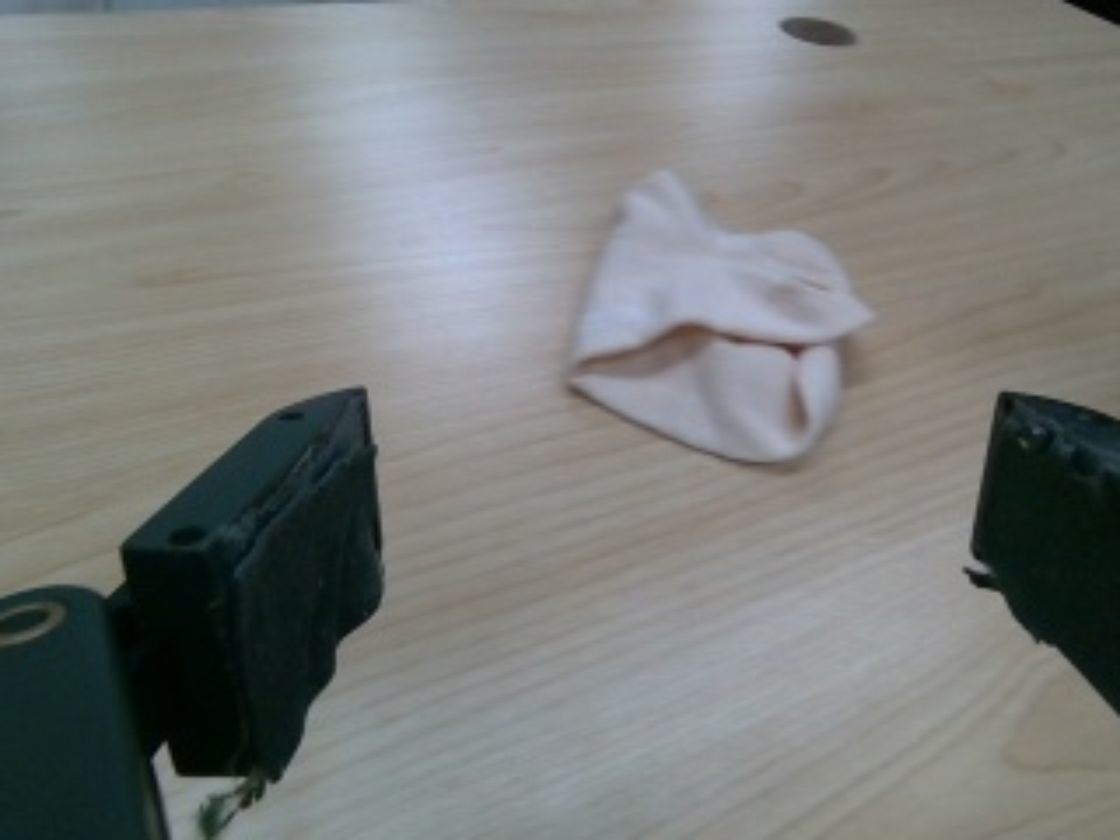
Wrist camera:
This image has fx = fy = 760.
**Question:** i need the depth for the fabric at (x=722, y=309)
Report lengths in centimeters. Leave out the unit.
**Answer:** 23.0

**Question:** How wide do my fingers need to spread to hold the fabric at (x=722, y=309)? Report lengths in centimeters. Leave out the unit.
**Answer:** 8.2

